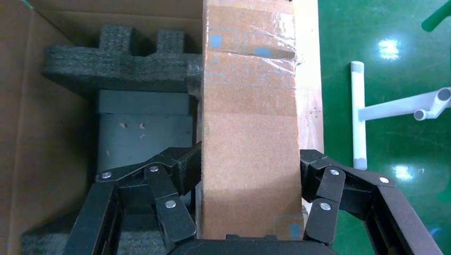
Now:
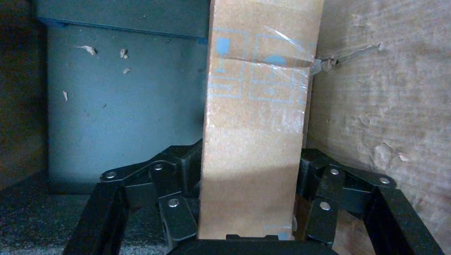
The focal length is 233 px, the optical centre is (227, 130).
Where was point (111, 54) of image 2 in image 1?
[134, 127]
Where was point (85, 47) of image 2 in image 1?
[120, 124]
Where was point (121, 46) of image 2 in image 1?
[140, 122]
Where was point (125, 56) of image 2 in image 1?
[142, 127]
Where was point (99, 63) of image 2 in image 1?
[127, 132]
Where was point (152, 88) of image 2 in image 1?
[159, 145]
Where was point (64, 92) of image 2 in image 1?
[107, 151]
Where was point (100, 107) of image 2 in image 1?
[127, 158]
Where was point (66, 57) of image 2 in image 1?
[109, 130]
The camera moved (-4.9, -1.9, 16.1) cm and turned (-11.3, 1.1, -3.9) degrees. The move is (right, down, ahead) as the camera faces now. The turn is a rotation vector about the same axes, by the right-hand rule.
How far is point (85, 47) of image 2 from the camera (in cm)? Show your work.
Match in image 1: (120, 124)
Lens distortion: small
With the camera's turn undone = (120, 124) rotated by (11.3, -1.1, 3.9) degrees = (114, 69)
Shift in x = 114 - 85 = 29 px
Pixels from centre = 114 - 227 = -113 px
Depth = (focal length * move right - pixels from centre * move ahead) / shift = (233 * (-4.9) - (-113) * 16.1) / 29 = (-1141.7 - (-1819.3)) / 29 = 677.6 / 29 = 23.4 cm
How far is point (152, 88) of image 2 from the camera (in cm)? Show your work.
Match in image 1: (159, 145)
Lens distortion: small
With the camera's turn undone = (159, 145) rotated by (11.3, -1.1, 3.9) degrees = (154, 94)
Shift in y = 94 - 88 = 6 px, too small to triangulate
Depth: about 24.9 cm
